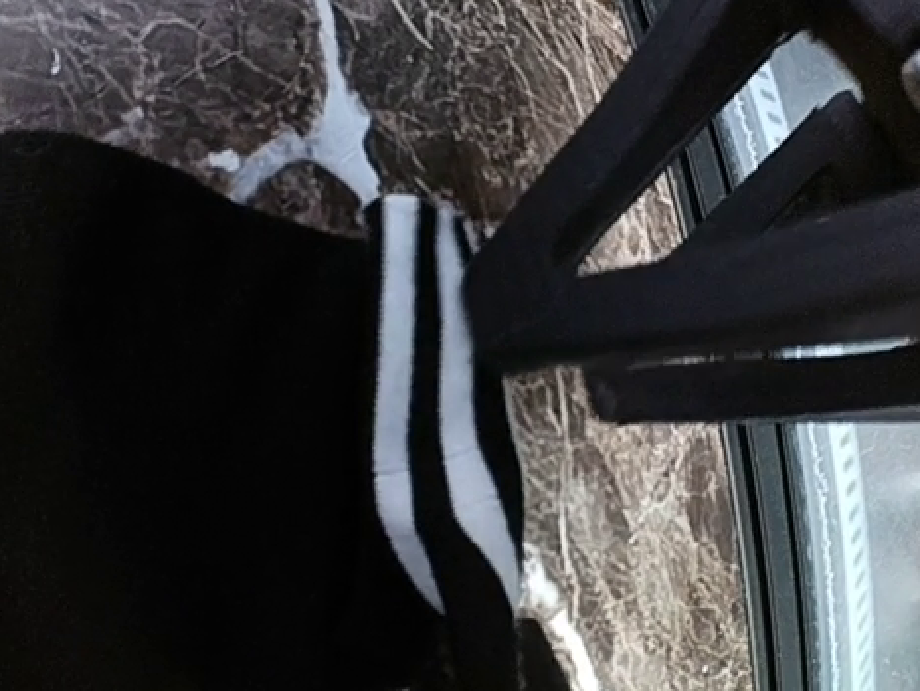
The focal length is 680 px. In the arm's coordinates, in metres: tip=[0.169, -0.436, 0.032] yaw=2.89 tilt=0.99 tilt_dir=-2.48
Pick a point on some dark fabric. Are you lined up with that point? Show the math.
Dark fabric: at (121, 547)
Spot straight below the gripper: (443, 638)
Gap right in the picture ≈ -0.052 m
Gap up in the picture ≈ 0.016 m
Picture right, in the arm's axes = (cos(yaw), sin(yaw)) = (cos(2.89), sin(2.89)) = (-0.969, 0.249)
Picture up, in the arm's axes = (-sin(yaw), cos(yaw)) = (-0.249, -0.969)
Move = gap right · picture right + gap up · picture up = -0.052 · (-0.969, 0.249) + 0.016 · (-0.249, -0.969) = (0.046, -0.028) m
Goal = tip + move = (0.169, -0.436) + (0.046, -0.028) = (0.215, -0.464) m
Distance to move = √(0.046² + (-0.028)²) = 0.054 m
Lined up (within 0.02 m)? 0.054 ≥ 0.02, so no
